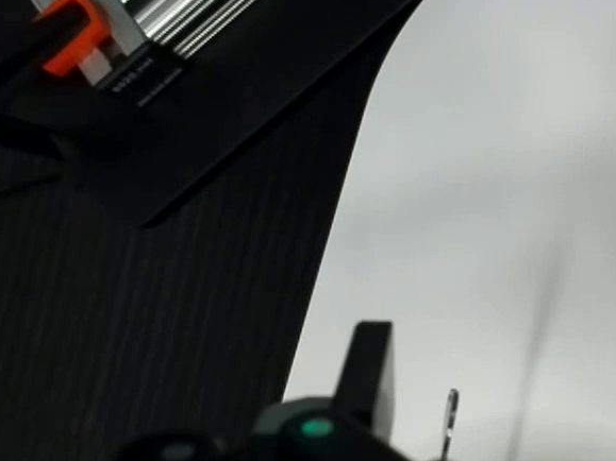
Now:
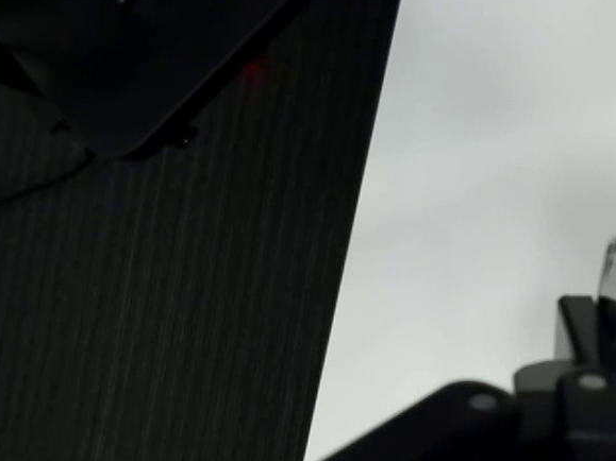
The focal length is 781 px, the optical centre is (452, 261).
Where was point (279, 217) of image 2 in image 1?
[271, 222]
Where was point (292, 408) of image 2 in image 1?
[271, 400]
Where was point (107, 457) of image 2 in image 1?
[98, 432]
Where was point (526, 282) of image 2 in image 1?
[439, 355]
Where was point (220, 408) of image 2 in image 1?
[205, 395]
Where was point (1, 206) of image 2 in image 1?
[13, 192]
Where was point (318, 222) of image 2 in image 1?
[307, 230]
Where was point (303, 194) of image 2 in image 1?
[295, 203]
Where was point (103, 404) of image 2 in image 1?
[97, 383]
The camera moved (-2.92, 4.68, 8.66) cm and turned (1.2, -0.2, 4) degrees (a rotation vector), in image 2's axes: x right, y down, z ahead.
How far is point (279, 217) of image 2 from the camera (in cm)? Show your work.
In image 1: (271, 222)
Lens distortion: small
With the camera's turn undone = (271, 222) rotated by (-1.2, 0.2, -4) degrees = (272, 251)
Shift in y = 251 - 217 = 34 px
Pixels from centre = 251 - 261 = -10 px
Depth = (focal length * move down - pixels from centre * move ahead) / shift = (781 * 4.68 - (-10) * 8.66) / 34 = (3655.08 - (-86.6)) / 34 = 3741.68 / 34 = 110.0 cm
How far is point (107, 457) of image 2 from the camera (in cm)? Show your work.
In image 1: (98, 432)
Lens distortion: small
With the camera's turn undone = (98, 432) rotated by (-1.2, 0.2, -4) degrees = (113, 473)
Shift in y = 473 - 457 = 16 px
Pixels from centre = 473 - 261 = 212 px
Depth = (focal length * move down - pixels from centre * move ahead) / shift = (781 * 4.68 - 212 * 8.66) / 16 = (3655.08 - 1835.92) / 16 = 1819.16 / 16 = 113.7 cm
